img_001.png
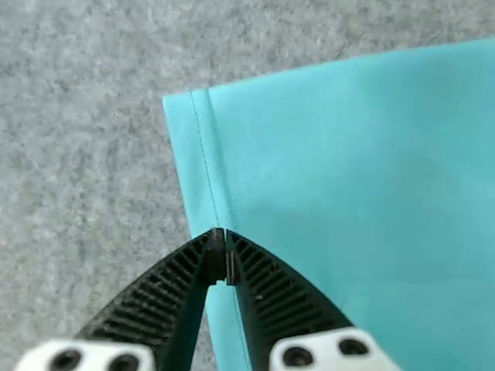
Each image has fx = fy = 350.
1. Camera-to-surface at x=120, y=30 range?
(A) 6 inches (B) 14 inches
(A)
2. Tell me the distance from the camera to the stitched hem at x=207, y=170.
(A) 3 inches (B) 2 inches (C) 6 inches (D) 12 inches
(C)
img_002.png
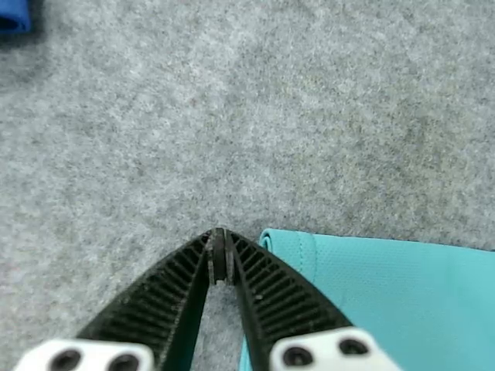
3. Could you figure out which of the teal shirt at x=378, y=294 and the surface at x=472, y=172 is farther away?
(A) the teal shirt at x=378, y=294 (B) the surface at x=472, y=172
(B)
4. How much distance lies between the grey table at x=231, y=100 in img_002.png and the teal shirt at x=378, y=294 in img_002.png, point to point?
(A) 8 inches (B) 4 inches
(B)
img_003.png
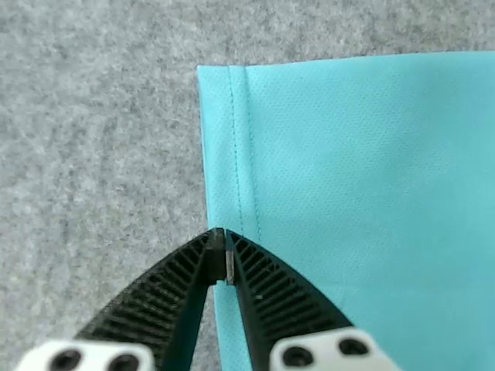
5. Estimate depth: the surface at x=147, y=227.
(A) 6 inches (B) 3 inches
(A)
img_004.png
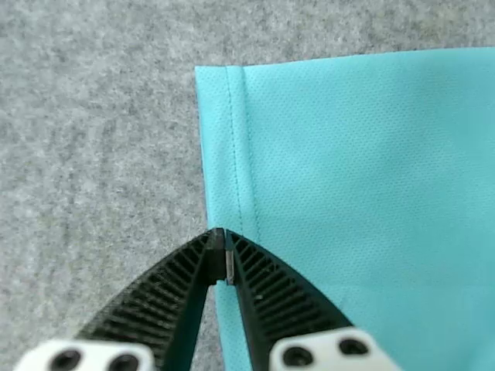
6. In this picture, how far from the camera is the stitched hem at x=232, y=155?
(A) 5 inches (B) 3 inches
(A)
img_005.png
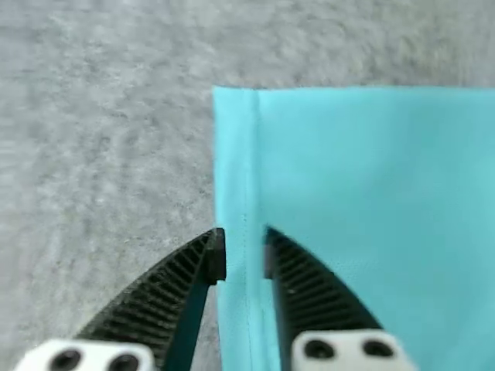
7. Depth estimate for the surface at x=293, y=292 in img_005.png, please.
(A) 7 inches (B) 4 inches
(B)
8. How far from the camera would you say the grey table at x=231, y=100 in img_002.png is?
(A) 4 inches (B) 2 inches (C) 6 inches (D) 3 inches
(C)
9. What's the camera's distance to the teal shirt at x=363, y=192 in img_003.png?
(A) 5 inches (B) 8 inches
(A)
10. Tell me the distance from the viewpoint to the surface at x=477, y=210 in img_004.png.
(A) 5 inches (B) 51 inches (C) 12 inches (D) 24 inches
(A)
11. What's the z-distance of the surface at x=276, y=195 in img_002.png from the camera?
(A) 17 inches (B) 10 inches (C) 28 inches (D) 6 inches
(D)
